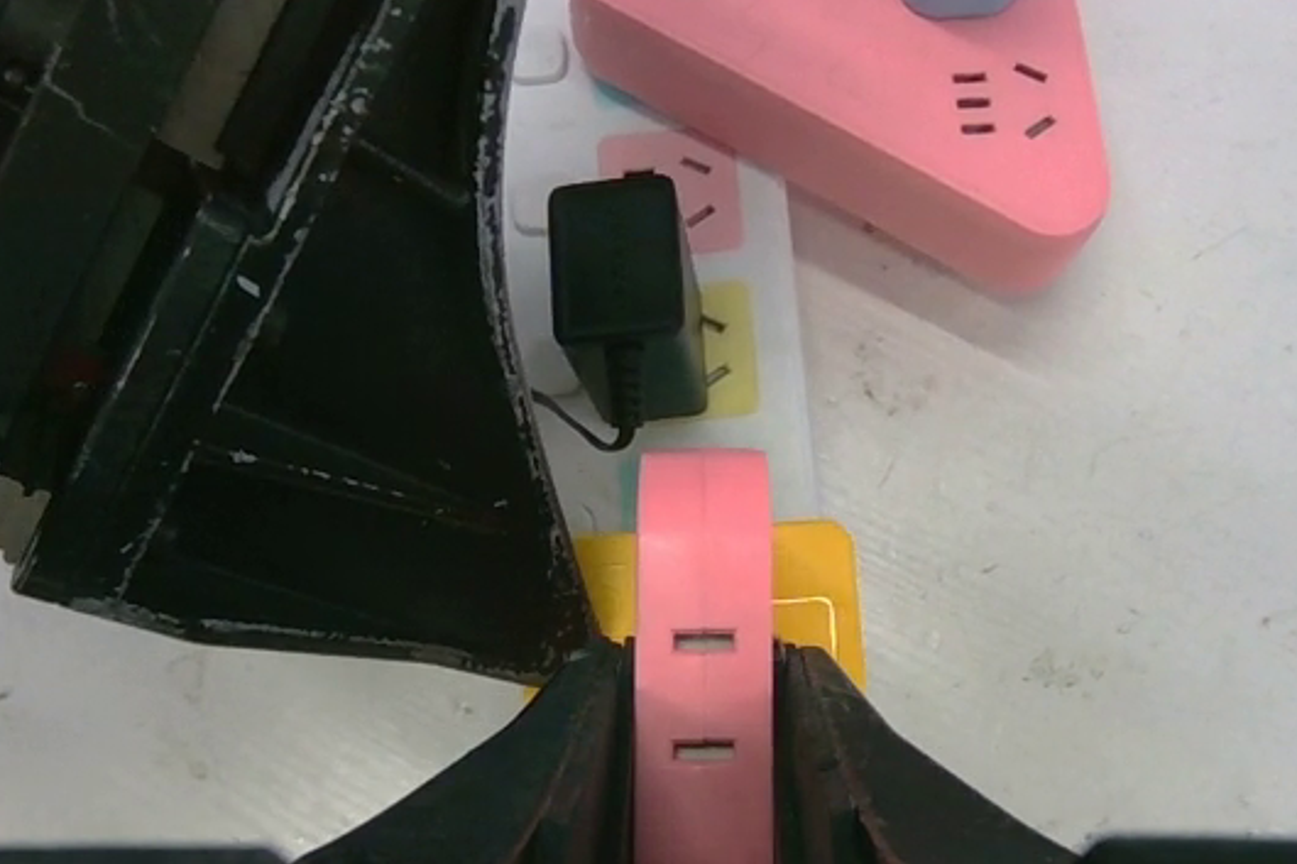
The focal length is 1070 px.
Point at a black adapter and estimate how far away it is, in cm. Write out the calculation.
Location: (625, 287)
Endpoints: (613, 179), (638, 427)
Size in the image = √((638 - 613)² + (427 - 179)²) = 249 px
Real size ≈ 4.9 cm
Depth = focal length × real size / size in the image = 1070 × 4.9 / 249 = 21.1 cm
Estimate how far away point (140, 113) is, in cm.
10.3
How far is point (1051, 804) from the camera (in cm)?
26.2
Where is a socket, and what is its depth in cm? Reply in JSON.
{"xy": [921, 116], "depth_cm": 23.3}
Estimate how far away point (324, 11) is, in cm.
11.5
